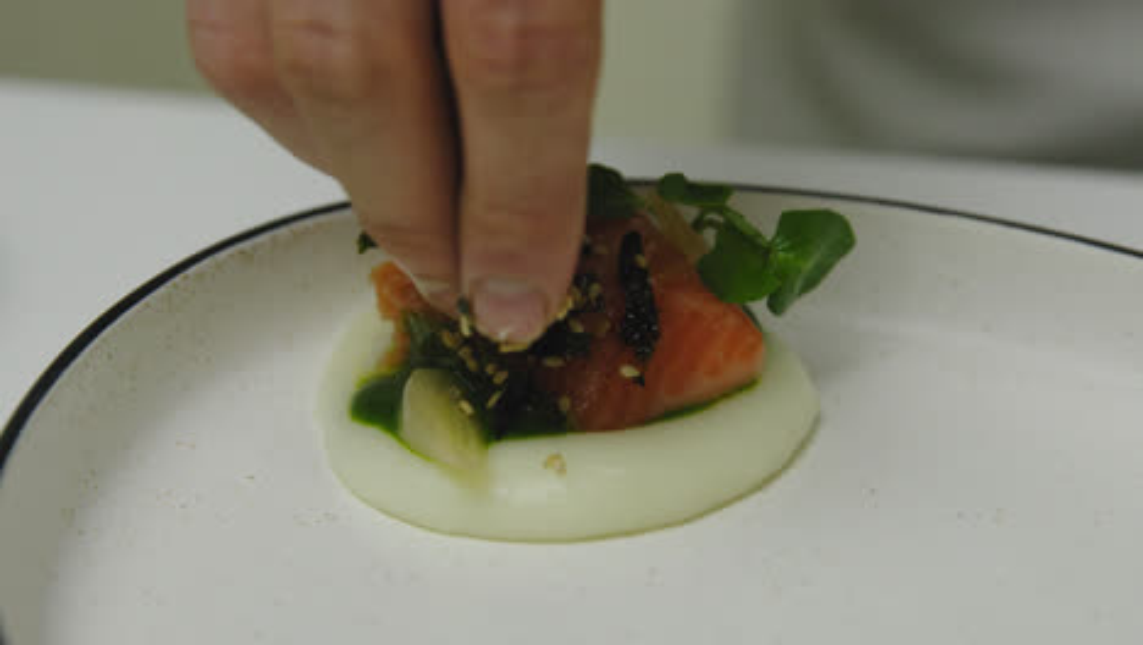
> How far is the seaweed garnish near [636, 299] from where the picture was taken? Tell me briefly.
About 34.4 cm from the camera.
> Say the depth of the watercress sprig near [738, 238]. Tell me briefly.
That's 34.8 cm.
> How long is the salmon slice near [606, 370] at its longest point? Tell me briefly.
I'd put the salmon slice near [606, 370] at 7.7 cm.
